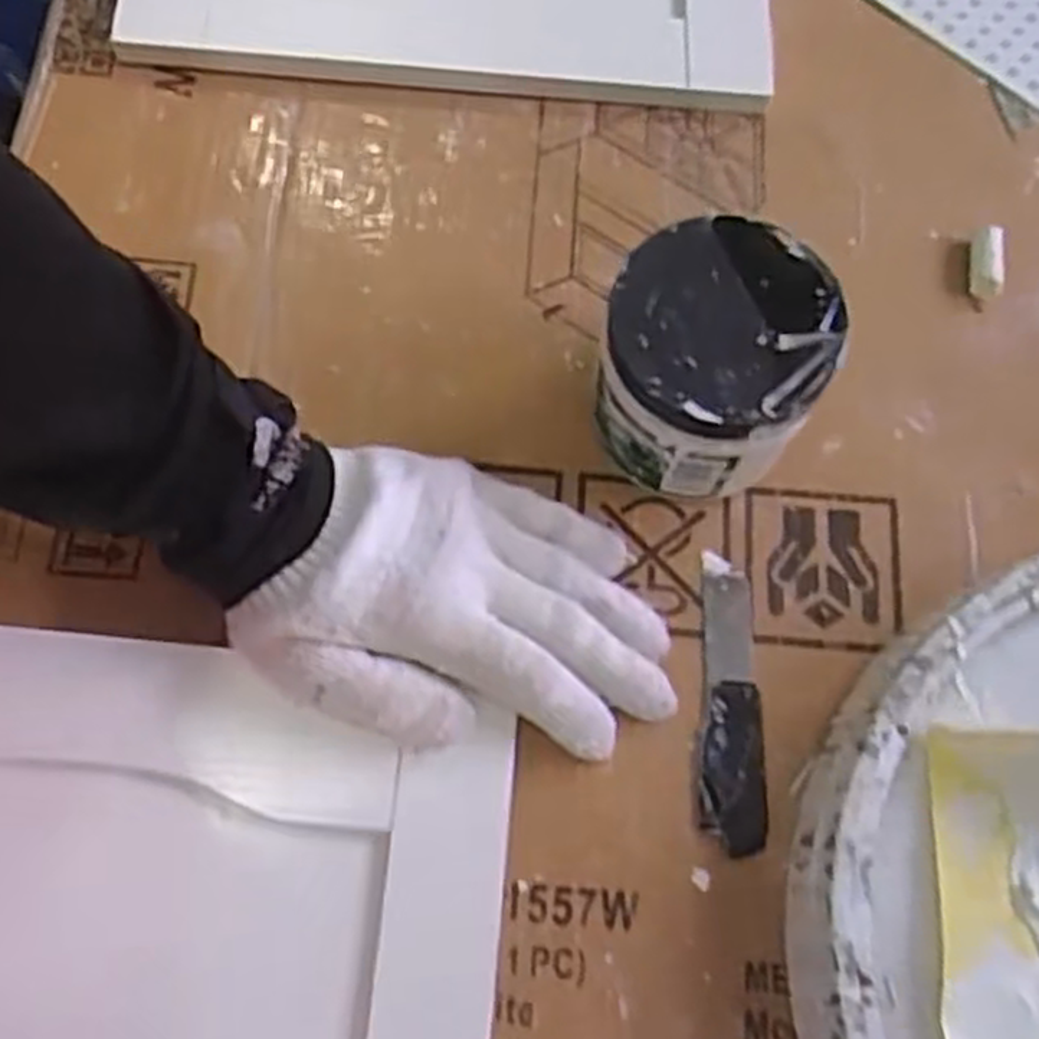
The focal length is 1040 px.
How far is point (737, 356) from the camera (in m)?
0.350
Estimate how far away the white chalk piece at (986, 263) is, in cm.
43.9
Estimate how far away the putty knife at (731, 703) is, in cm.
38.6
